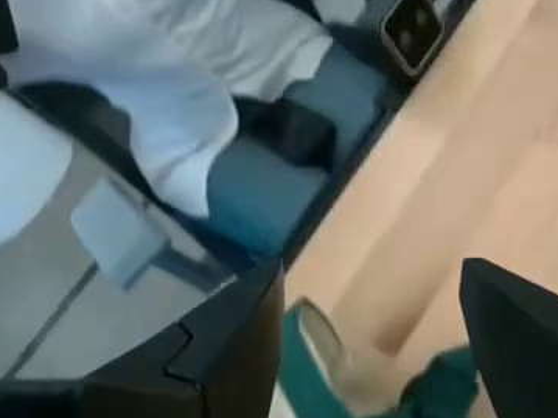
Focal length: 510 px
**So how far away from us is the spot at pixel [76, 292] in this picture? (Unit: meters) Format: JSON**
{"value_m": 1.701}

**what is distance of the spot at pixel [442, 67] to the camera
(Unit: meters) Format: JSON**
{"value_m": 0.314}

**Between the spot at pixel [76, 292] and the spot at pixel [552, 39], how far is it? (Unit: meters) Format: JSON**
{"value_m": 1.679}

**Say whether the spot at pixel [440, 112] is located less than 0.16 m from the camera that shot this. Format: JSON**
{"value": false}

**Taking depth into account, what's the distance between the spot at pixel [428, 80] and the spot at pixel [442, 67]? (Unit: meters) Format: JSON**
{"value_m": 0.012}

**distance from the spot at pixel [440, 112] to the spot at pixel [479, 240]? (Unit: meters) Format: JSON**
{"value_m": 0.092}

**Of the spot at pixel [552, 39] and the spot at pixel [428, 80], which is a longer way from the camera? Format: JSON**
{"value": "spot at pixel [428, 80]"}

